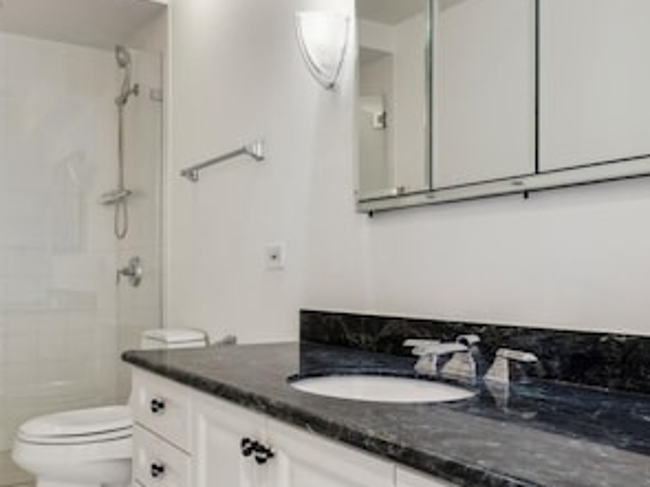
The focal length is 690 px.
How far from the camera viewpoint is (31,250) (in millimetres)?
3218

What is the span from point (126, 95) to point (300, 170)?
4.84ft

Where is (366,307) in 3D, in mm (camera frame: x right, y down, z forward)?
(116, 181, 1914)

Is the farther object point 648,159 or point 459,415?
point 648,159

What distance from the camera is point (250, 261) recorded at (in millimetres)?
2504

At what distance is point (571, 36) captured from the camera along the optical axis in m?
1.38

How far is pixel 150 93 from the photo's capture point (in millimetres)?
3279

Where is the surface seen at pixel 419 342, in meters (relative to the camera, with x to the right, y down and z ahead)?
(0.21, 0.22, 1.50)

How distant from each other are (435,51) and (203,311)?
5.05 feet

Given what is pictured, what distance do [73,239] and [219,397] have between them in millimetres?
2208

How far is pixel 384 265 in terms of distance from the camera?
1.86 m

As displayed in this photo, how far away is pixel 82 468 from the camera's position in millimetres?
2411

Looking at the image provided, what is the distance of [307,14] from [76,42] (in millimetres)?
2022

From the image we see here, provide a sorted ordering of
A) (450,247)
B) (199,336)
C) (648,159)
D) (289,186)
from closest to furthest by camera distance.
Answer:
(648,159)
(450,247)
(289,186)
(199,336)

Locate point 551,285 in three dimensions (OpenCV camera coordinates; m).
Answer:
(0.46, 0.09, 1.40)

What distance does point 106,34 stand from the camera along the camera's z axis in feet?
11.7

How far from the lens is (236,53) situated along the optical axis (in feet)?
8.69

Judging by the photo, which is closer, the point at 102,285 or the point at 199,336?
the point at 199,336

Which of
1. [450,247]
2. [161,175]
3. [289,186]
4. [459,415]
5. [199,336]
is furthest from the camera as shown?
[161,175]

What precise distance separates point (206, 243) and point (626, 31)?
6.25 ft

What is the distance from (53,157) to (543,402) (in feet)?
9.11

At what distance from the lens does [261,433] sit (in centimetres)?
120
